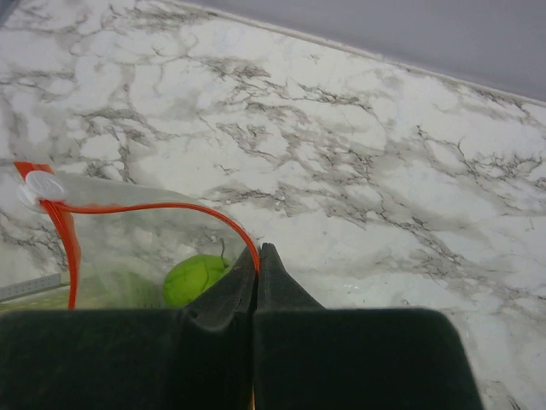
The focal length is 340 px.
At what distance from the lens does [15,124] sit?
18.25 inches

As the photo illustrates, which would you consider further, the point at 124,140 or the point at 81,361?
the point at 124,140

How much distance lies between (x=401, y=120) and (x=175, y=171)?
0.295 meters

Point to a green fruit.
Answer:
(194, 277)

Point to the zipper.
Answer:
(154, 207)

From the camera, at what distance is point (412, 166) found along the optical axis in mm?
406

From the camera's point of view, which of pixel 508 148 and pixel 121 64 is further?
pixel 121 64

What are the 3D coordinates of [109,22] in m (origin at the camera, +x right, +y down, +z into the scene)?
(-0.254, -0.282, 0.507)

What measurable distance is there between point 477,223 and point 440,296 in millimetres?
96

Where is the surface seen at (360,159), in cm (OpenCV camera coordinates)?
(10.5, -5.9, 41.3)

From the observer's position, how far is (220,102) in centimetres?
45.0

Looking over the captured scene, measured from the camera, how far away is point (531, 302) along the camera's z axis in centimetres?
35.2

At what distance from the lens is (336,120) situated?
43.1cm

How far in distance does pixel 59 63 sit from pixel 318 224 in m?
0.448

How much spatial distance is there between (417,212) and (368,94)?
0.167 m

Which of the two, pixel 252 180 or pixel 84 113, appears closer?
pixel 252 180

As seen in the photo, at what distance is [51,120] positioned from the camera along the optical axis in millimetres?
462

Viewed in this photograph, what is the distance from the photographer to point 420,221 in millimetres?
386

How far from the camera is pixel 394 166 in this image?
16.03 inches
